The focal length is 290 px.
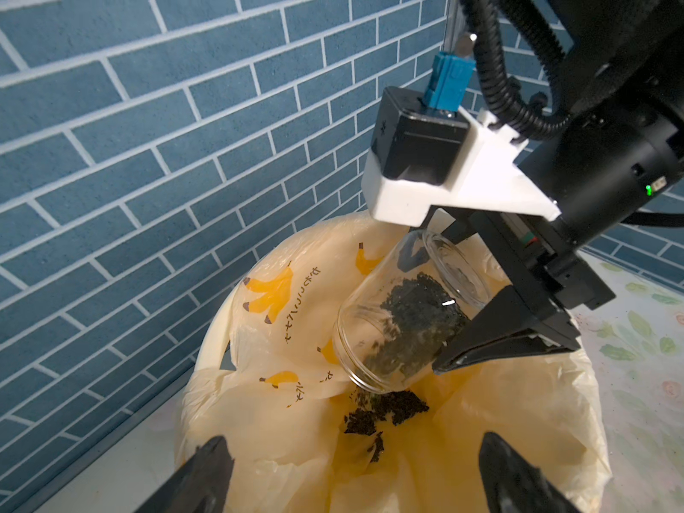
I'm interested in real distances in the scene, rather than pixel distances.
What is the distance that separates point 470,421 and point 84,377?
0.499 m

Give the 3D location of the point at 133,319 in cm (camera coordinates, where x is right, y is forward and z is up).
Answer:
(-29.9, 42.2, -8.5)

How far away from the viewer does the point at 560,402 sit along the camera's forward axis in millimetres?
163

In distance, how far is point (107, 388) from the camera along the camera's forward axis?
437 millimetres

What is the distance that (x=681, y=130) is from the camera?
112 millimetres

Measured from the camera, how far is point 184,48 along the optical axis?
0.342 meters

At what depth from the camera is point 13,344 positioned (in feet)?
1.078

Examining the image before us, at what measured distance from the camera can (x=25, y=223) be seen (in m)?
0.299

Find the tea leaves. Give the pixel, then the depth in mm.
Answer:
[416,311], 184 mm

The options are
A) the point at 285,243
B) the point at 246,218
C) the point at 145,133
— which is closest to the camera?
the point at 285,243

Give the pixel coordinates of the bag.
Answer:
[290, 443]

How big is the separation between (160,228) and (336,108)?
1.118 feet

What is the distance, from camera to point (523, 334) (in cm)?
14.2

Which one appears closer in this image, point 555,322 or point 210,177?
point 555,322

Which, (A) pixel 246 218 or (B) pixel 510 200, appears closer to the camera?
(B) pixel 510 200

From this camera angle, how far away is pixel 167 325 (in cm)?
46.8

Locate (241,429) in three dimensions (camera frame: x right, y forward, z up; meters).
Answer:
(-0.069, 0.196, -0.113)

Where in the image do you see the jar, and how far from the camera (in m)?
(389, 324), 0.194 m

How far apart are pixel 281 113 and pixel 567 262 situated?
0.436 meters

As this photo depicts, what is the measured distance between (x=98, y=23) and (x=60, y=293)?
268 mm
